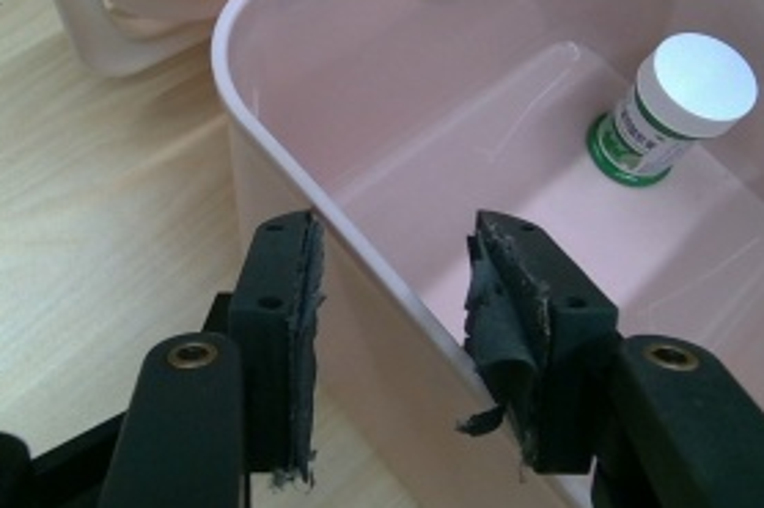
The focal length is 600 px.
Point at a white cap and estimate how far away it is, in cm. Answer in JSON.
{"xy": [696, 81], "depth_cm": 21.7}
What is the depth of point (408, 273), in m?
0.236
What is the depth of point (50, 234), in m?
0.223
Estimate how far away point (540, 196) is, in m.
0.257
